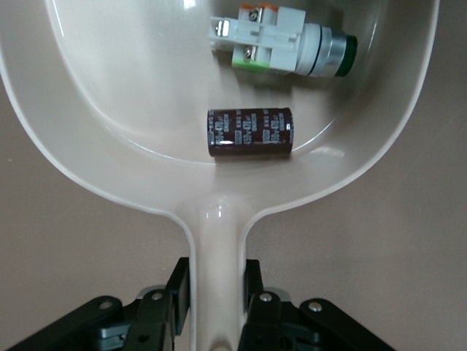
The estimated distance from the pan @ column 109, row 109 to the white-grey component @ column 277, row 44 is 11 centimetres.
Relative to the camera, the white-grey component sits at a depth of 16 centimetres.
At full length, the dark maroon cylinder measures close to 5 centimetres.
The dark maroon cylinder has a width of 3 centimetres.
